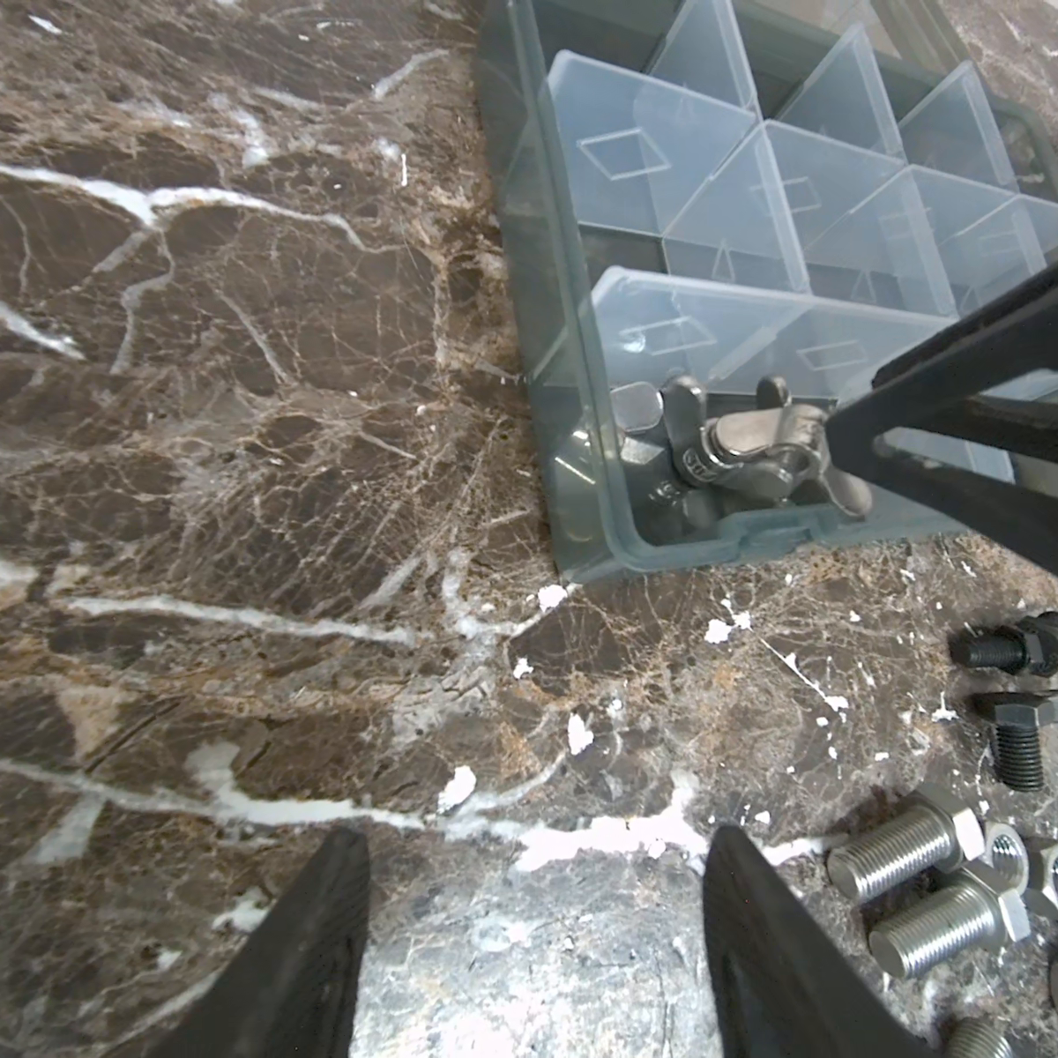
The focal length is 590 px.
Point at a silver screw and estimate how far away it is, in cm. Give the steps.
Location: (936, 835)
Edge pixels: (831, 880), (972, 810)
Span in the image = √((972 - 831)² + (880 - 810)²) = 157 px
Physical span ≈ 5.3 cm
Distance = focal length × physical span / span in the image = 590 × 5.3 / 157 = 19.9 cm
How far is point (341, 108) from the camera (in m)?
0.201
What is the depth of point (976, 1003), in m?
0.210
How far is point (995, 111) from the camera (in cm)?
29.6
